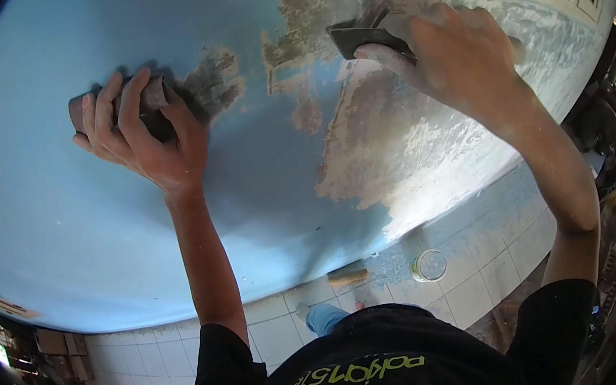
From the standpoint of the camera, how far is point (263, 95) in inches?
8.32

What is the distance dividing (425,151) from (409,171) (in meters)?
0.070

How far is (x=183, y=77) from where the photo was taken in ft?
0.522

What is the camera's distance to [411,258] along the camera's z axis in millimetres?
1277

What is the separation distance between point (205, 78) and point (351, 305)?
137.6 cm

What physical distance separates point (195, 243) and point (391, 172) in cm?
40.1

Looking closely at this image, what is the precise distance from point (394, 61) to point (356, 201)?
0.402m

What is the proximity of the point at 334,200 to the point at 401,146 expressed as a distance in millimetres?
177

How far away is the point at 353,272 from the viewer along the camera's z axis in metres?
1.307

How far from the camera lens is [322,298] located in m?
1.278

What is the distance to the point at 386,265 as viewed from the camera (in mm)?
1309

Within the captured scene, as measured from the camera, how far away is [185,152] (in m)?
0.182

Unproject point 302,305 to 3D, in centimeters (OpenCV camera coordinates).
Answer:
(-3.8, 67.0, 128.0)

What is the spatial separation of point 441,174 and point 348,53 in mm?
582

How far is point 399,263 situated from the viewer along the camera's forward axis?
4.212 ft

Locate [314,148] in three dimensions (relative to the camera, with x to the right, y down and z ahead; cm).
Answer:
(0.9, -6.0, 31.6)

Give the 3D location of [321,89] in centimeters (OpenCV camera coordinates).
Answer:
(1.4, -10.9, 23.2)

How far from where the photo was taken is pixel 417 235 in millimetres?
1358
